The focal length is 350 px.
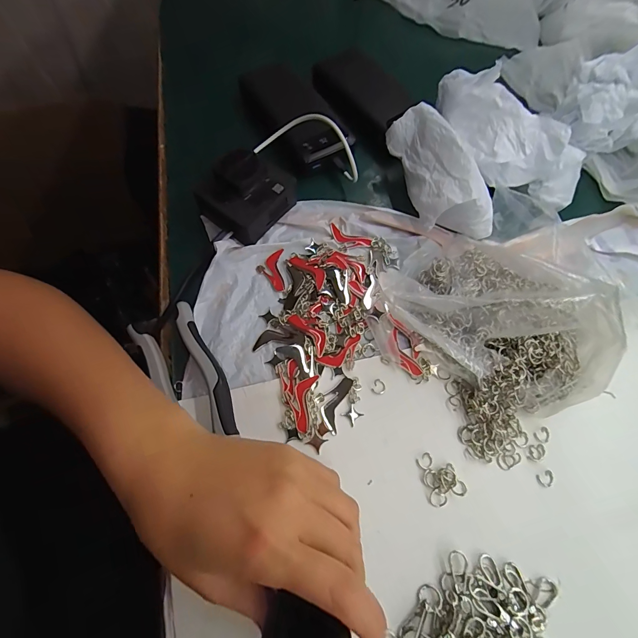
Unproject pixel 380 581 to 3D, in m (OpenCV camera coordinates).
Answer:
(0.044, 0.188, 0.249)

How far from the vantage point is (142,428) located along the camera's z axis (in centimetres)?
19.4

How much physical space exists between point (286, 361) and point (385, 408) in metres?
0.093

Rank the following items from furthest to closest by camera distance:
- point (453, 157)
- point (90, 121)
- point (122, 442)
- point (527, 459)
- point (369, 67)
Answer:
point (90, 121) → point (369, 67) → point (453, 157) → point (527, 459) → point (122, 442)

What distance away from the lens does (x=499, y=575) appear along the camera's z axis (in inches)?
9.80

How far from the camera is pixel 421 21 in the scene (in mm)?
502

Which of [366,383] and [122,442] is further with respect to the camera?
[366,383]

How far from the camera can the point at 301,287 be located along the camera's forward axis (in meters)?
0.328

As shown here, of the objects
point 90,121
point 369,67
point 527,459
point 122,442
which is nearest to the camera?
point 122,442

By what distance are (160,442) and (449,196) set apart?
291mm

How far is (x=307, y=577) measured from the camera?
0.149 metres

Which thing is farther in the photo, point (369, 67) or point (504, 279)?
point (369, 67)

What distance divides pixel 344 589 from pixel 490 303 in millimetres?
245

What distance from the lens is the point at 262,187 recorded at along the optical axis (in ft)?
1.106

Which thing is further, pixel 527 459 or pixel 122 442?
pixel 527 459

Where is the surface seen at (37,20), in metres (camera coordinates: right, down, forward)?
(-0.617, -0.652, 0.759)

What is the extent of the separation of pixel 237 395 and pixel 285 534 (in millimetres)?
147

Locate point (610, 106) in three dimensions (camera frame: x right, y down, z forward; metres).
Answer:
(0.279, -0.204, 0.333)

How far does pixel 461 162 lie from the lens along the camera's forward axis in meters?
0.318

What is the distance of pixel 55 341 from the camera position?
24.0 cm

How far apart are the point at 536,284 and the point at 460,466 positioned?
175mm

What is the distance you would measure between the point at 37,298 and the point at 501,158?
1.359ft

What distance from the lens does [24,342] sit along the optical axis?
0.770ft
